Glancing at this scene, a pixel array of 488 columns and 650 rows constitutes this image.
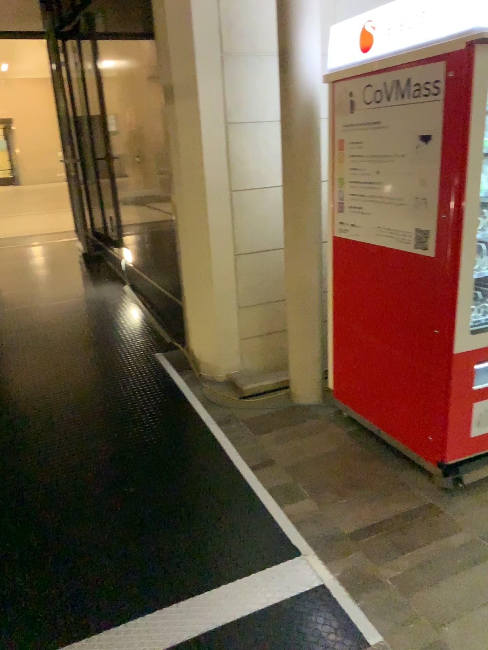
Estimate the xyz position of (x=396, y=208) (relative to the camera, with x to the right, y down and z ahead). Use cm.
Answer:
(68, -48, 238)

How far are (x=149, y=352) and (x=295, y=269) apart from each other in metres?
1.34

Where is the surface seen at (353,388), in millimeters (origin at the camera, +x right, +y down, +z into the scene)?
(609, 390, 2977)

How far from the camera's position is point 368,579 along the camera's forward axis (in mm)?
1954

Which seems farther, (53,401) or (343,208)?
(53,401)

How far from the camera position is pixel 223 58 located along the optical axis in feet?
10.3

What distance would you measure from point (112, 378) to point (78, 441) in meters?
0.71

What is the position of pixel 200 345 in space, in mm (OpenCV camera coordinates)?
(-289, 188, 3699)

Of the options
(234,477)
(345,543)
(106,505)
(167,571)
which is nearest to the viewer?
(167,571)

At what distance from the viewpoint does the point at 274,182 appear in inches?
137

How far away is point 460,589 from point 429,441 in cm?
68

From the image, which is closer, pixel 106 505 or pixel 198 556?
pixel 198 556

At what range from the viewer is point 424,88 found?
6.91 feet

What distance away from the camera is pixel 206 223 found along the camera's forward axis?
3.37 metres

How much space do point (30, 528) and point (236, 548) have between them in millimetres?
864

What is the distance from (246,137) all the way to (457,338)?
184 centimetres

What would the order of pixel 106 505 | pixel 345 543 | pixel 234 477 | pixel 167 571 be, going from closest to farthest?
pixel 167 571, pixel 345 543, pixel 106 505, pixel 234 477

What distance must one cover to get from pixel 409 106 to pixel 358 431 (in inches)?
65.5

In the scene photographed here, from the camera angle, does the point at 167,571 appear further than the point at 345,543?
No

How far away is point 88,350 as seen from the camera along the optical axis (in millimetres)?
3871

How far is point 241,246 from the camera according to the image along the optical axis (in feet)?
11.5

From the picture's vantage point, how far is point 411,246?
234cm

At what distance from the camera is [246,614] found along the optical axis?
1803 millimetres
